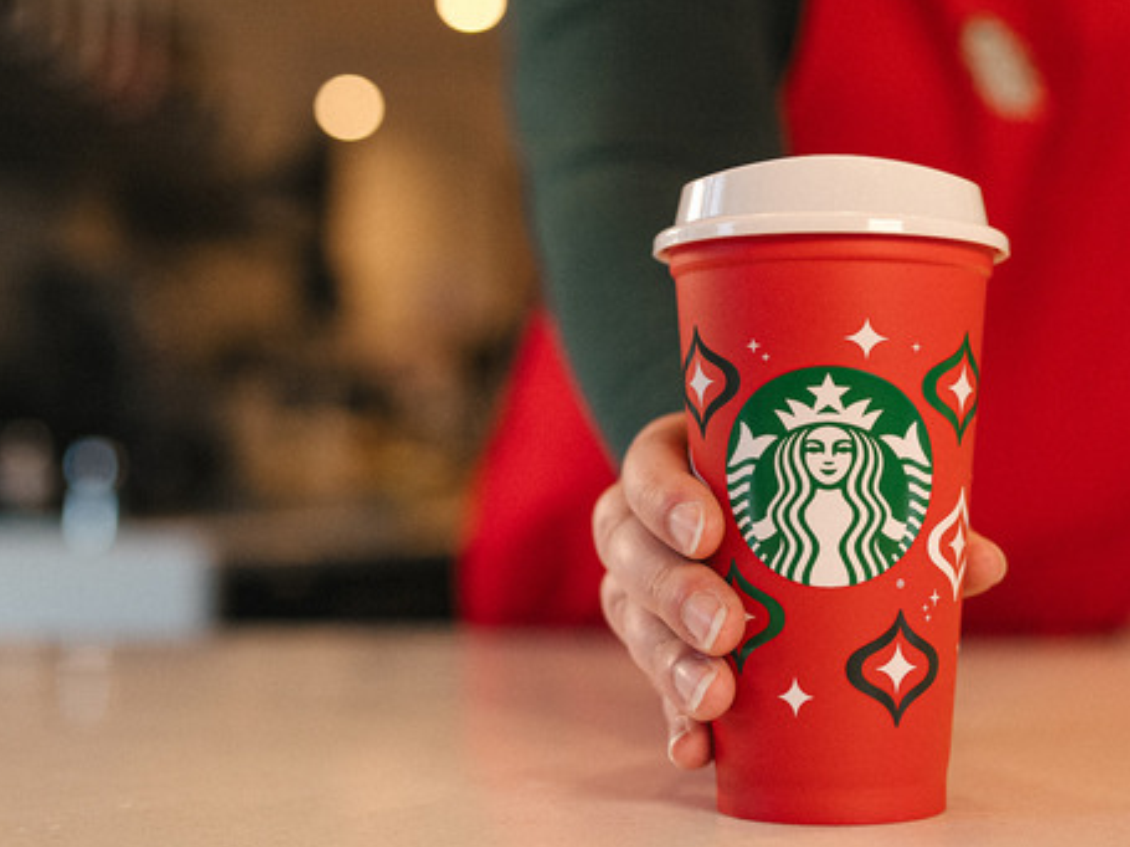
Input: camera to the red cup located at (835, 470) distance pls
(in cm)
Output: About 51.7 cm.
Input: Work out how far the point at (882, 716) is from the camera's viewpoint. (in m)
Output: The depth is 0.534 m.
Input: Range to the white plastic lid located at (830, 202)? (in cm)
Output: 51.5 cm or so.
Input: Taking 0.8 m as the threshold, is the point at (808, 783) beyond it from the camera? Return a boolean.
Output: False
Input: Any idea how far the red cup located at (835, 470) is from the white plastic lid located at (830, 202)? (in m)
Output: I get 0.068 m.
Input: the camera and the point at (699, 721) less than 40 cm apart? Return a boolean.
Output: False
